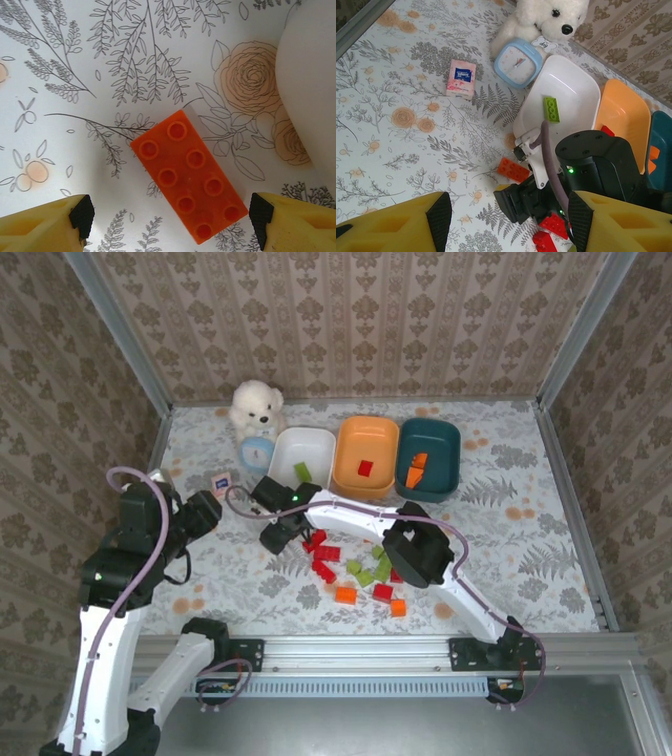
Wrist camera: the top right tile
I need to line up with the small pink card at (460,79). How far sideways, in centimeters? Left: 9.2 centimetres.
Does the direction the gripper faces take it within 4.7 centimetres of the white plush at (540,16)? No.
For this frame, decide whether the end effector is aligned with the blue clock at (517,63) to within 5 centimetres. Yes.
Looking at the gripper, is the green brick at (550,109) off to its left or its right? Right.
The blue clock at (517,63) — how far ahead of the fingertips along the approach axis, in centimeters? 37.9 centimetres.
